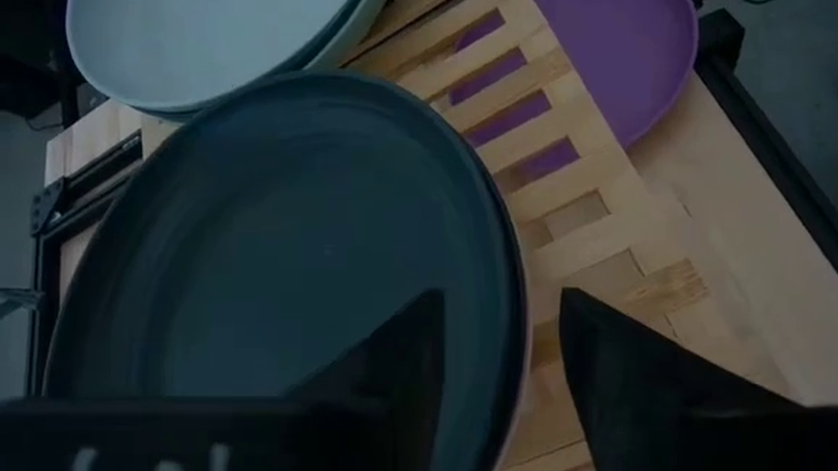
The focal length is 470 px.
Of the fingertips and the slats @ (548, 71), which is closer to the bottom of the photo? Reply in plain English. The fingertips are closer to the bottom edge than the slats @ (548, 71).
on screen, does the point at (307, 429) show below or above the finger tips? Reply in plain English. The point at (307, 429) appears below the finger tips in the photo.
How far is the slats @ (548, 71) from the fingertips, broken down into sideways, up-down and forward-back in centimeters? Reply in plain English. Go 2.5 centimeters to the right, 5.1 centimeters up and 12.2 centimeters forward.
